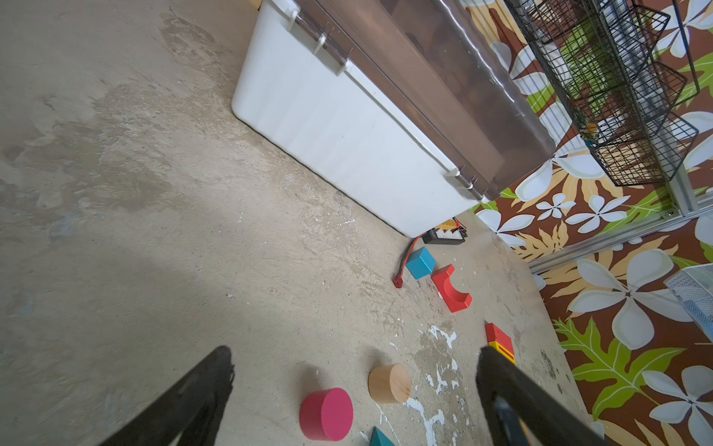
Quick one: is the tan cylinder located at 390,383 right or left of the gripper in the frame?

Right.

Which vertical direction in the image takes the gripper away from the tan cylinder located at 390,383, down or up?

Up.

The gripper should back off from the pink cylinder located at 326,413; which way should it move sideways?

Right.

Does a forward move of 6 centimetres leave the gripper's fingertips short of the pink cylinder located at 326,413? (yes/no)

No.

